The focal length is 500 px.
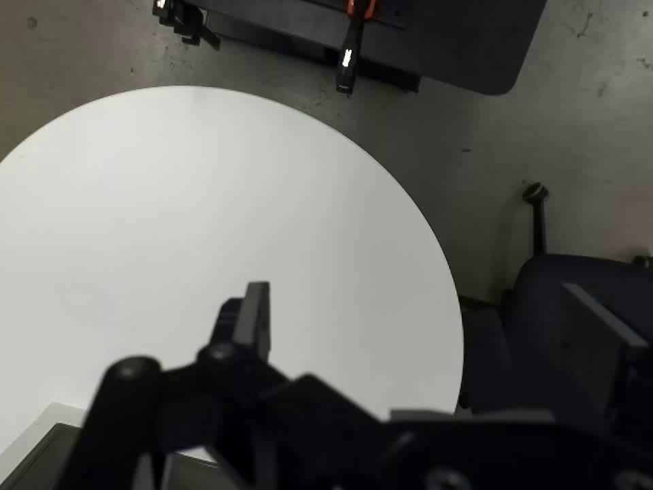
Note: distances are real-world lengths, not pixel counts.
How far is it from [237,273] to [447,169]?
0.939 metres

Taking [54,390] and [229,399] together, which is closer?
[229,399]

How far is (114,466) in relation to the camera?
3.24 inches

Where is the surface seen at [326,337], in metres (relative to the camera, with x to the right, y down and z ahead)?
(0.000, 0.151, 0.813)

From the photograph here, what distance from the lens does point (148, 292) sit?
31.75 inches

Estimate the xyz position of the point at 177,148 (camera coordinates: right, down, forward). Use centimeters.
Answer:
(-22.4, -14.6, 74.5)

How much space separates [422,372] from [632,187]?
108.2 centimetres

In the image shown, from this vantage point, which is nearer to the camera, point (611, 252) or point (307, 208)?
point (307, 208)

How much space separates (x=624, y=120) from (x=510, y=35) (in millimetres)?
820

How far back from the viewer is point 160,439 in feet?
0.343

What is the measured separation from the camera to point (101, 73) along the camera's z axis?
1.538m

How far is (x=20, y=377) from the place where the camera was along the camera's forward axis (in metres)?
0.863

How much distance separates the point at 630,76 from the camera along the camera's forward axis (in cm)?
143.7

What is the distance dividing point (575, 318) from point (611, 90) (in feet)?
5.153

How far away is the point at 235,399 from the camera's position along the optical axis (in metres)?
0.103

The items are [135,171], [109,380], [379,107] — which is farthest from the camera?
[379,107]

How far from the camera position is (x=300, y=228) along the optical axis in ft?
2.519

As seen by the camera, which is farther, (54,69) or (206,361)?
(54,69)

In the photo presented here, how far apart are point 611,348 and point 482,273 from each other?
60.16 inches

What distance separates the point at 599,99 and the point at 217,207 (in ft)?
4.030

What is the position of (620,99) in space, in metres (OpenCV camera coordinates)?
(0.838, -0.415, 1.452)

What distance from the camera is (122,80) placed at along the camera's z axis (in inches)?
60.58

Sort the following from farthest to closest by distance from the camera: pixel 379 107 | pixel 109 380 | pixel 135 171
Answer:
1. pixel 379 107
2. pixel 135 171
3. pixel 109 380
